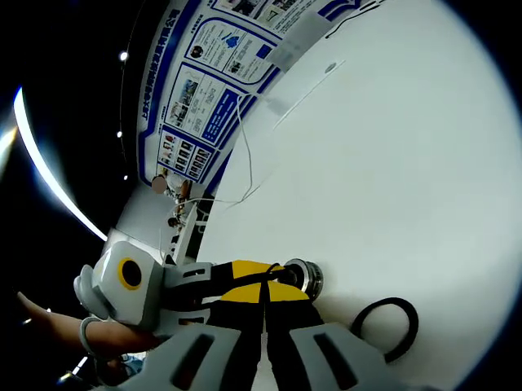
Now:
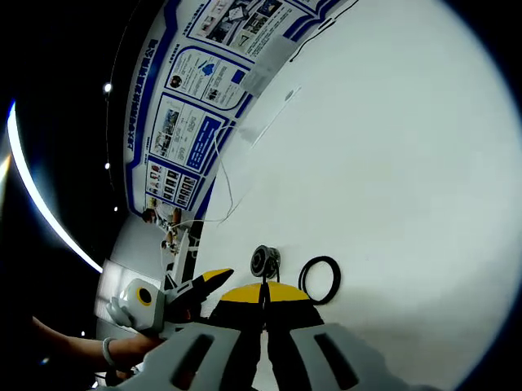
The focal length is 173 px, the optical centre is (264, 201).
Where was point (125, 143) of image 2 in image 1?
[139, 112]
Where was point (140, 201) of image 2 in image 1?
[151, 171]
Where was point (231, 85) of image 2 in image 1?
[255, 59]
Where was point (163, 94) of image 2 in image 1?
[182, 64]
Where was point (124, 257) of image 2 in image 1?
[130, 226]
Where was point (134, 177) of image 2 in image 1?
[147, 147]
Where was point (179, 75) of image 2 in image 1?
[201, 45]
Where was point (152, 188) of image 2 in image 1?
[164, 158]
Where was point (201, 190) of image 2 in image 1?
[214, 163]
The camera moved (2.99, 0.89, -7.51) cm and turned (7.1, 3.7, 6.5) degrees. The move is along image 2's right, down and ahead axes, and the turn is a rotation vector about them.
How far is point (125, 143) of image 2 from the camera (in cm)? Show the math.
Same point in image 1: (139, 112)
Lens distortion: too large to triangulate
Estimated depth ≈ 220.5 cm
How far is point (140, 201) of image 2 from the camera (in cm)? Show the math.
Same point in image 1: (151, 171)
Lens distortion: too large to triangulate
Estimated depth ≈ 335.5 cm
